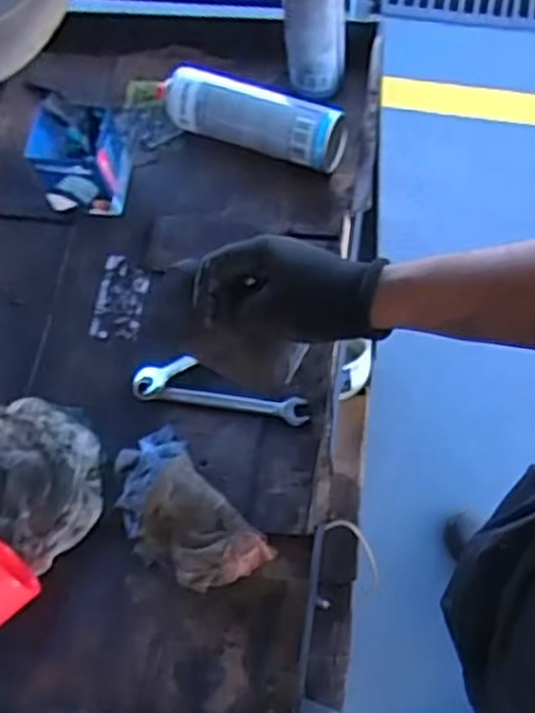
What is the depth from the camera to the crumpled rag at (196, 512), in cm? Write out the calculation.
Edge pixels: (120, 451), (234, 583)
Actual size across the view ≈ 16.1 cm
Size in pixels = √((234 - 120)² + (583 - 451)²) = 174 px
Focal length ≈ 750 px
Distance from the camera = focal length × actual size / size in pixels = 750 × 16.1 / 174 = 69.4 cm
